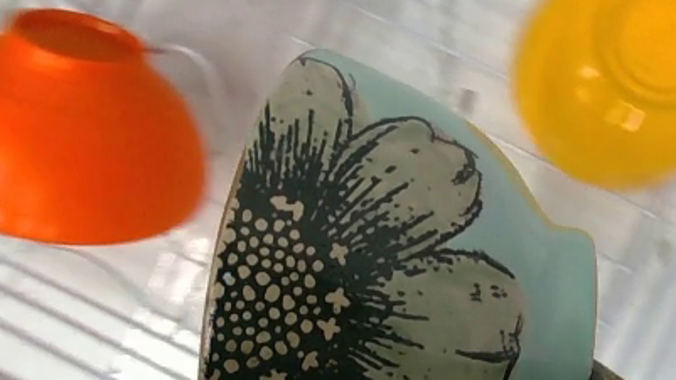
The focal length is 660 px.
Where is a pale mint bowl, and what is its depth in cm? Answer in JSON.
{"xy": [393, 331], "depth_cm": 10.7}
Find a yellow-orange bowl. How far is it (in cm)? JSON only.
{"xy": [636, 61], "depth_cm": 26.5}
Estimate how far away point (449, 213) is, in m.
0.11
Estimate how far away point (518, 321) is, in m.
0.11
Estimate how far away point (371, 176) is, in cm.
11.1
